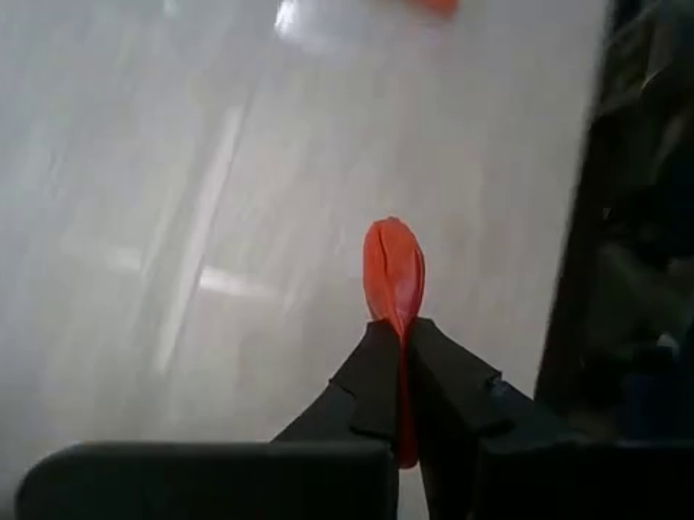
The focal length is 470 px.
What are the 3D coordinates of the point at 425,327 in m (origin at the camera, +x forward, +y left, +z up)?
(0.098, -0.017, -0.014)

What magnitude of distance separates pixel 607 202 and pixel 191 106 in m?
0.22

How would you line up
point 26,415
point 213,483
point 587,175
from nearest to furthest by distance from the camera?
point 213,483
point 26,415
point 587,175

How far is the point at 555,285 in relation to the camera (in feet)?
0.79

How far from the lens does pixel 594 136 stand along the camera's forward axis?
250 millimetres

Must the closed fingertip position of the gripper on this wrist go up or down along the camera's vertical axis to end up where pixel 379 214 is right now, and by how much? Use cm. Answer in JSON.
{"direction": "up", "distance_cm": 4.3}

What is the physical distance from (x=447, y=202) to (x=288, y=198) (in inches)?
3.21

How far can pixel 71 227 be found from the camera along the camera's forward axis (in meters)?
0.23

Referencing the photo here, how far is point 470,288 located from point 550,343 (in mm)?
49

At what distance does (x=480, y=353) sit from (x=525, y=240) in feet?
0.21

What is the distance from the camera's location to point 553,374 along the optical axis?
0.23 metres

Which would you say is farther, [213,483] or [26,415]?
[26,415]

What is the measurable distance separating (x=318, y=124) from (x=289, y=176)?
3.1 centimetres

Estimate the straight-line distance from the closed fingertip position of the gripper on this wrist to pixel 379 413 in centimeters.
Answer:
4.7

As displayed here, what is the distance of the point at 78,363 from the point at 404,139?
19.4cm

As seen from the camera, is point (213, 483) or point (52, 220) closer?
point (213, 483)

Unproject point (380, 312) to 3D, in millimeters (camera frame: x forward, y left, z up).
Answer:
(106, -8, -12)

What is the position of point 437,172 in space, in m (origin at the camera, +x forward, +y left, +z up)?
(0.243, -0.047, 0.045)

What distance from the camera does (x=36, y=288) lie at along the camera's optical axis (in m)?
0.22

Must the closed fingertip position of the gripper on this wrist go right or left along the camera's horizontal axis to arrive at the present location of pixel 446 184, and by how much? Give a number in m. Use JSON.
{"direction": "right", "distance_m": 0.040}

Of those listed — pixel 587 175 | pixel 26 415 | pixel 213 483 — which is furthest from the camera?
pixel 587 175

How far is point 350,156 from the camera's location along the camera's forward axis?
9.51 inches

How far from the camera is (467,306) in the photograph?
0.773 ft

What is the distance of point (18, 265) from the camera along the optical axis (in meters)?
0.23

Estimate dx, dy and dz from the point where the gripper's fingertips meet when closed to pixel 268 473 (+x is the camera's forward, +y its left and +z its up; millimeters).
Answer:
(-75, 17, 4)

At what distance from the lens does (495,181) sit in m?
0.24
